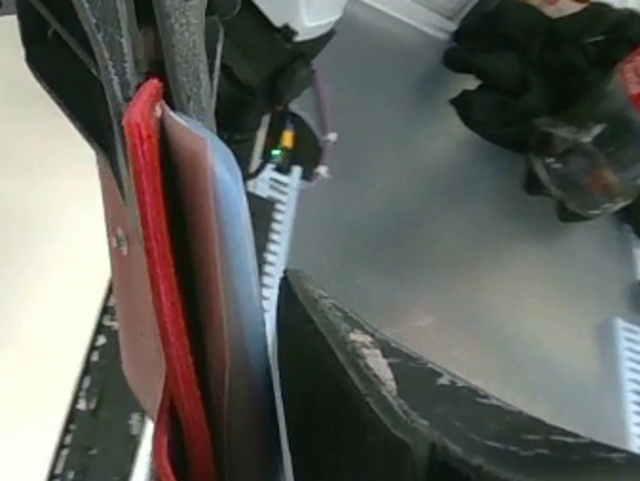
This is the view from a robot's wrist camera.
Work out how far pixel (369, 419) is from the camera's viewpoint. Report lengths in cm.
9.1 cm.
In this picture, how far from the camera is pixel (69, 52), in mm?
189 mm.
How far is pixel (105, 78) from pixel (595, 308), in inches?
29.9 in.
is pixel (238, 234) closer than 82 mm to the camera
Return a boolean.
False
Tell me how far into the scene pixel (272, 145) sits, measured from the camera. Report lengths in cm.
74.0 cm.
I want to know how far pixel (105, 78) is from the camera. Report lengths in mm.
156 mm.
